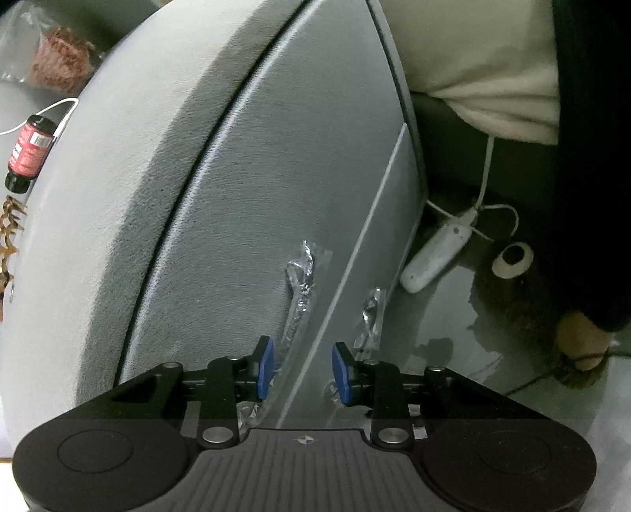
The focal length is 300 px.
Please compare pixel (167,390) and pixel (175,443) and say which is nearer to the camera. Answer in a sentence.
=> Comparing pixel (167,390) and pixel (175,443), the smaller distance from the camera belongs to pixel (175,443).
Pixel (494,472) is how far from the camera? Answer in a sentence.
=> The estimated depth of pixel (494,472) from the camera is 1.5 inches.
How far away does pixel (166,472) sit from the point where this was shot? Answer in a sentence.
=> The z-distance from the camera to pixel (166,472) is 1.7 inches.
How far away from the viewer does pixel (92,414) sit? Answer in a sentence.
=> The camera's distance to pixel (92,414) comes out to 2.3 inches.
the depth at pixel (106,433)? Answer in a sentence.
=> The estimated depth of pixel (106,433) from the camera is 2.0 inches.
How far apart are pixel (167,390) and pixel (106,433) in real space, point to point? Answer in a sentence.
=> The distance of pixel (167,390) from pixel (106,433) is about 1.1 inches.
Depth estimate for pixel (476,484), please. Answer in a sentence.
=> The estimated depth of pixel (476,484) from the camera is 1.4 inches.
